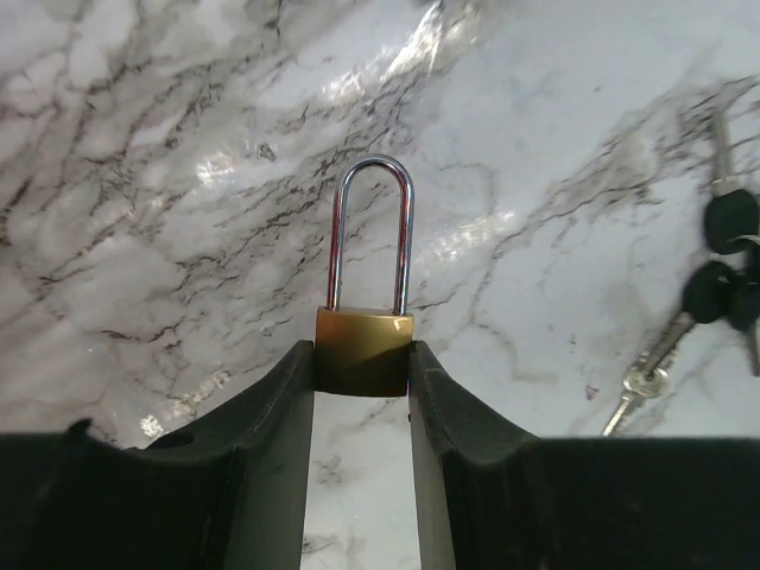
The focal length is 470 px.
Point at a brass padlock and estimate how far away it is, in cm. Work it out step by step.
Pixel: (362, 344)
Endpoints: (329, 272), (407, 278)
Size in pixels = √((407 - 329)² + (278 - 272)²) = 78 px
Real size ≈ 2.4 cm
Depth = focal length × real size / size in pixels = 470 × 2.4 / 78 = 14.5 cm
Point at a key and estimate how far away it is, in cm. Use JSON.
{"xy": [732, 213], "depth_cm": 20.6}
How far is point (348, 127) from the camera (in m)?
0.17
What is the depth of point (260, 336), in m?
0.19
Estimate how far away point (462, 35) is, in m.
0.17
